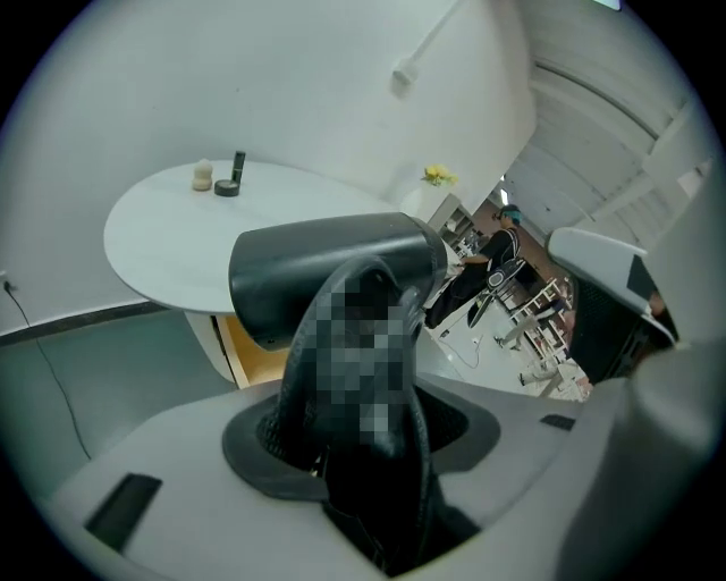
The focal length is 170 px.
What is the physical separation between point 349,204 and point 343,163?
12.78 inches

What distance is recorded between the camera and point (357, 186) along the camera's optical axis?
2.630ft

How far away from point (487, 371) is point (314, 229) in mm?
2868

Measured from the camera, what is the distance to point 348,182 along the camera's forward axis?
2.467ft

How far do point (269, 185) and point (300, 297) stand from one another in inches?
16.94

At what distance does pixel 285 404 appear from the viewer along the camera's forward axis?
61 mm

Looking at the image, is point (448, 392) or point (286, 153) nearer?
point (448, 392)

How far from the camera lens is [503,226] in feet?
4.436

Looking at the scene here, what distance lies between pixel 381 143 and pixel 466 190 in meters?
1.188

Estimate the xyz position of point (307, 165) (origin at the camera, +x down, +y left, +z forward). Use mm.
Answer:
(-518, 216, 586)

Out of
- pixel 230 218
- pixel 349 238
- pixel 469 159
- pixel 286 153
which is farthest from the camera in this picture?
pixel 469 159

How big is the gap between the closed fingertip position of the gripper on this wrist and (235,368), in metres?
0.222

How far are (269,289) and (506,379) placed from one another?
337.1 cm

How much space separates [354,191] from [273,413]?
2.708 feet

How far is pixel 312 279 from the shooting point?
0.090 metres

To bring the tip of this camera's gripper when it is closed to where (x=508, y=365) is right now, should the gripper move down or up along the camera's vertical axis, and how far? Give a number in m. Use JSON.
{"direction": "down", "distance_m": 1.255}

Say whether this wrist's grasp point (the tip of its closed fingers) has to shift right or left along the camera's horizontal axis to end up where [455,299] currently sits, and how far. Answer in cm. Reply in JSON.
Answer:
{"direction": "right", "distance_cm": 99.3}

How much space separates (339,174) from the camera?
693 millimetres

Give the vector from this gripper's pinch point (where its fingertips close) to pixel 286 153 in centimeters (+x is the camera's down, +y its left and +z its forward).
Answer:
(-56.9, 28.6, 39.5)

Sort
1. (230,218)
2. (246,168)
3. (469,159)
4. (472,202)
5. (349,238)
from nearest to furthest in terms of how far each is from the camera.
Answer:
(349,238)
(230,218)
(246,168)
(469,159)
(472,202)

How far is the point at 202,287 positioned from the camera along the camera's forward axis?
0.434 feet

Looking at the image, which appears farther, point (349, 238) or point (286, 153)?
point (286, 153)

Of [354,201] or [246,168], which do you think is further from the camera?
[354,201]

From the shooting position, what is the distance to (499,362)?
2.290m

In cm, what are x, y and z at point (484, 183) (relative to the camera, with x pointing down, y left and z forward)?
(-117.3, -132.6, 141.9)

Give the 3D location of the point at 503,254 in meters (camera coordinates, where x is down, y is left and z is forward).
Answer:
(-0.359, -1.350, 1.342)

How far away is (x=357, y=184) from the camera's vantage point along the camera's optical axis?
31.02 inches
